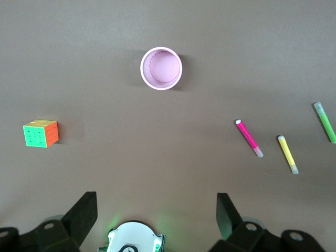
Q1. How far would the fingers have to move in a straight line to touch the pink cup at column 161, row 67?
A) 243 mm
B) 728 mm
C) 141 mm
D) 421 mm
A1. D

